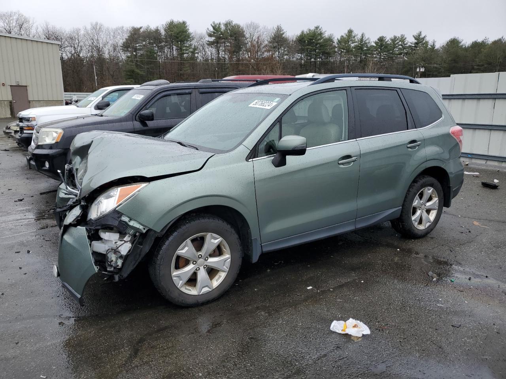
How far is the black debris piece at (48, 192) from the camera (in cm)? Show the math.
Opposite edges: (39, 193), (57, 190)
Real span ≈ 33.3 cm
Span in the image = √((57 − 39)² + (193 − 190)²) = 18 px
Focal length ≈ 400 px
Depth = focal length × real span / span in the image = 400 × 33.3 / 18 = 740.0 cm
